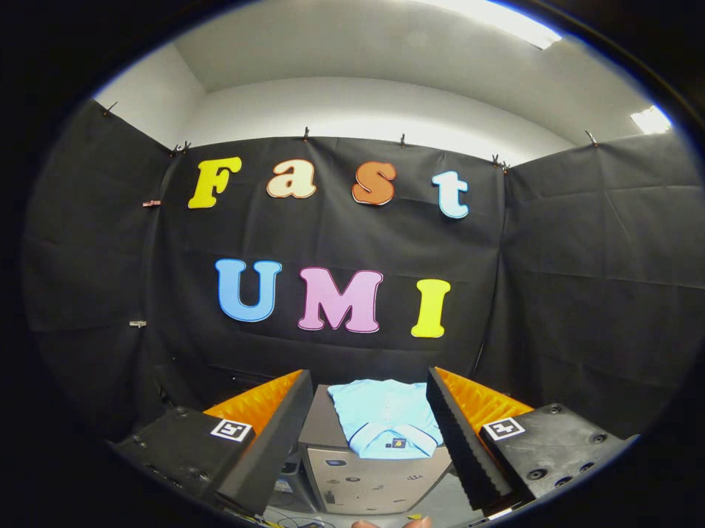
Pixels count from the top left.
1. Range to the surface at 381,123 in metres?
1.122
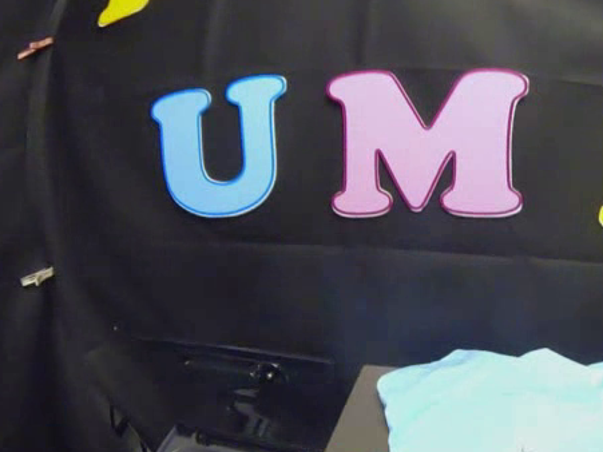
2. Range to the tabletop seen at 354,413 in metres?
0.460
